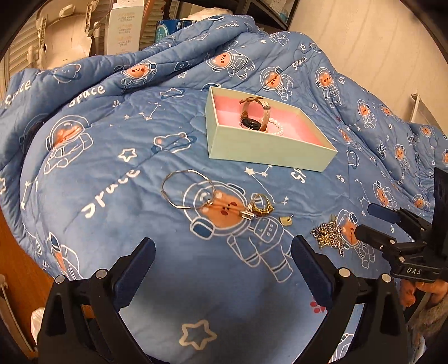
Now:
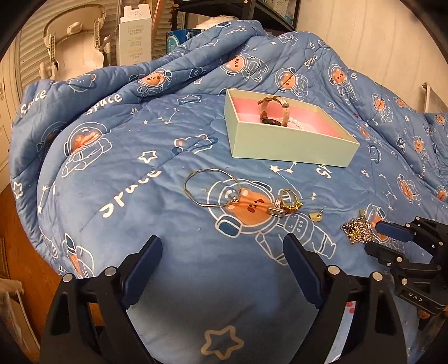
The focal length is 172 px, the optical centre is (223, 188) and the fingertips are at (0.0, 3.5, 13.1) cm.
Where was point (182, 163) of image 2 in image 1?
[161, 163]
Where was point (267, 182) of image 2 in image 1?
[241, 185]
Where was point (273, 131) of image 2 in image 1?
[251, 135]
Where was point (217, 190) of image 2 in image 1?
[192, 192]
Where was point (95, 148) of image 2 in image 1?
[77, 143]
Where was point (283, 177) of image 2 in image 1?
[257, 180]
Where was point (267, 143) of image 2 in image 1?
[244, 146]
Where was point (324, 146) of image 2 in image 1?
[301, 151]
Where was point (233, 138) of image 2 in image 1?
[212, 139]
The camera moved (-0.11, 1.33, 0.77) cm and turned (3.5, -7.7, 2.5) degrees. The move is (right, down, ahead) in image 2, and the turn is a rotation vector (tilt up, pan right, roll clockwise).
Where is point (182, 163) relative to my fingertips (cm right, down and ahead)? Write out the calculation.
Same point in image 1: (161, 163)
Lens distortion: too large to triangulate
Depth: about 18.4 cm
Right of the camera: about -4.5 cm
Down from the camera: about -2.8 cm
From the fingertips = (right, down, depth) - fingertips = (-4.5, -2.8, 18.4) - (0.0, 3.5, 13.1) = (-4.5, -6.3, 5.3) cm
Would the fingertips close on that exact spot? no
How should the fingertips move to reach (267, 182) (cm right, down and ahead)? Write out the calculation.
Same point in image 1: (241, 185)
Lens distortion: small
With the camera's turn undone = (241, 185) rotated by (-3.5, 7.7, -2.5) degrees = (265, 194)
Shift in y = 194 - 182 = 12 px
Pixels from centre = 194 - 188 = 6 px
Depth = (focal length * move down - pixels from centre * move ahead) / shift = (172 * 1.33 - 6 * 0.77) / 12 = (228.76 - 4.62) / 12 = 224.14 / 12 = 18.7 cm
Right of the camera = (x - centre x) * depth / focal length = (267 - 223) * 18.7 / 172 = 4.8 cm
Down from the camera = (y - centre y) * depth / focal length = (182 - 188) * 18.7 / 172 = -0.7 cm
From the fingertips = (right, down, depth) - fingertips = (4.8, -0.7, 18.7) - (0.0, 3.5, 13.1) = (4.8, -4.2, 5.6) cm
Would the fingertips close on that exact spot? no
